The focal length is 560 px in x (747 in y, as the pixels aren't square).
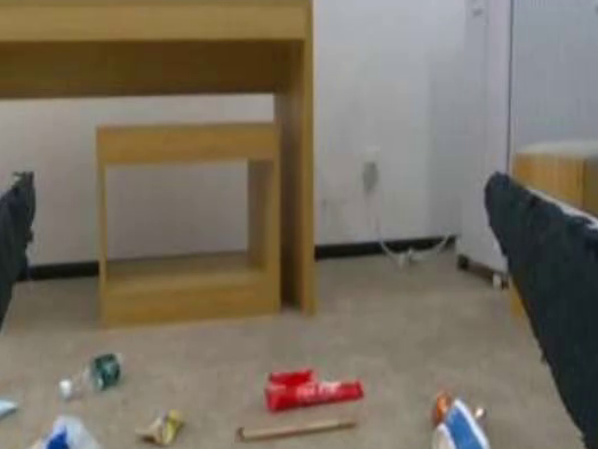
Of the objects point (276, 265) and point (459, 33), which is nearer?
point (276, 265)

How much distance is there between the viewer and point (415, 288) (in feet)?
7.111

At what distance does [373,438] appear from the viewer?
3.858 feet

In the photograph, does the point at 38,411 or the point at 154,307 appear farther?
the point at 154,307

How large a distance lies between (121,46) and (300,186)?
0.724 metres

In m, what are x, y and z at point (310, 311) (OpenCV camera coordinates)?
(0.030, 0.214, 1.844)

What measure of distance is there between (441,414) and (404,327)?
0.598 meters

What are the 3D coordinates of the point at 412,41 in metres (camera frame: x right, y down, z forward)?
(0.512, -0.638, 2.606)

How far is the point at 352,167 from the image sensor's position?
2568 mm

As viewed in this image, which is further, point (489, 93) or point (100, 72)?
point (489, 93)

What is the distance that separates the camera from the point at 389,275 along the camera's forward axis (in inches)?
91.56

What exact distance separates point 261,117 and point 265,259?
72.8 centimetres

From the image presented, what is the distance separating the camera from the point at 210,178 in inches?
92.56

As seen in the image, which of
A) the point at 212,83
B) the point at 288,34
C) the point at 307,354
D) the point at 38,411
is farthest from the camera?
the point at 212,83

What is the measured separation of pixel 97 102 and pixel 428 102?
1510mm

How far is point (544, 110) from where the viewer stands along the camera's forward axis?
2.142 metres

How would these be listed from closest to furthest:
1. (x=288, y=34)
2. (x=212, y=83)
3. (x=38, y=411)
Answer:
(x=38, y=411)
(x=288, y=34)
(x=212, y=83)

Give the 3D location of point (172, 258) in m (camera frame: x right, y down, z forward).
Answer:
(-0.494, 0.099, 2.076)

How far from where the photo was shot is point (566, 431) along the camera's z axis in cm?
123.9

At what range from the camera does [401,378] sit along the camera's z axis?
1438mm

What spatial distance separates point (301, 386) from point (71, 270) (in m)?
1.332

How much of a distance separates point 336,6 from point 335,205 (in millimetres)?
673

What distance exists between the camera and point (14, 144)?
6.873 ft
